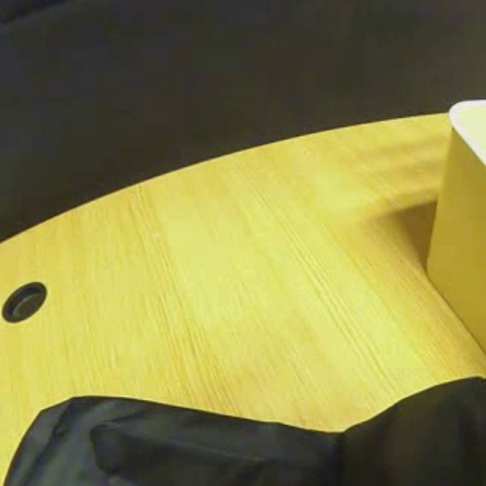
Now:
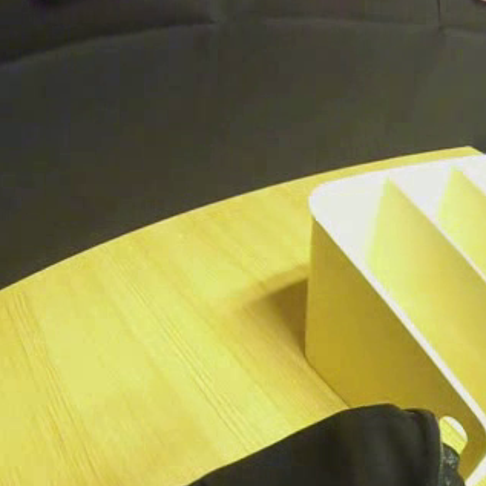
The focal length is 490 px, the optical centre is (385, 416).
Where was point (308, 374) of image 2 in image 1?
[426, 287]
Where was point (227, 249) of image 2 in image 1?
[359, 169]
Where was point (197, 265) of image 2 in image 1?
[326, 181]
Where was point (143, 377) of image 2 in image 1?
[259, 277]
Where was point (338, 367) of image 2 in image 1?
[458, 278]
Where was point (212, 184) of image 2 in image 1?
[348, 108]
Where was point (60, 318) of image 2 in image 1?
[181, 217]
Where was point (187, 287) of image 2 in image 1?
[315, 199]
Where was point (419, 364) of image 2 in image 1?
out of view
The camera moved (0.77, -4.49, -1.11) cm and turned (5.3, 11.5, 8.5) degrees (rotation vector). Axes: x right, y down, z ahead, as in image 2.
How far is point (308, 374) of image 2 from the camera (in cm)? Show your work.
In image 1: (426, 287)
Lens distortion: too large to triangulate
Depth by eye ≈ 47.2 cm
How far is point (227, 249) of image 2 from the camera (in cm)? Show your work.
In image 1: (359, 169)
Lens distortion: too large to triangulate
Depth by eye ≈ 55.0 cm
